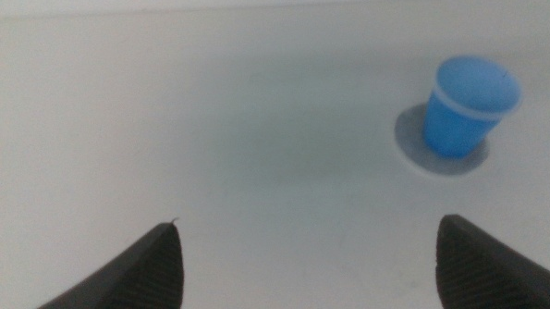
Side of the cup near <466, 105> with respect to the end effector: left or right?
Right
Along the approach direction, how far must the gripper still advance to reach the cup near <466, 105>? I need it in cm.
22.7cm
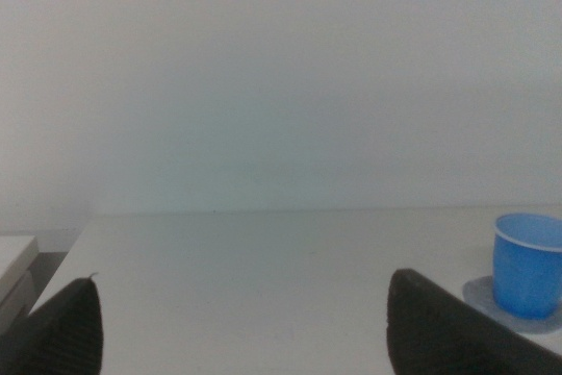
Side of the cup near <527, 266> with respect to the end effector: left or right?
Right
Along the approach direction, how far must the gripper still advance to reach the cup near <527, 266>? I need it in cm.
23.5cm
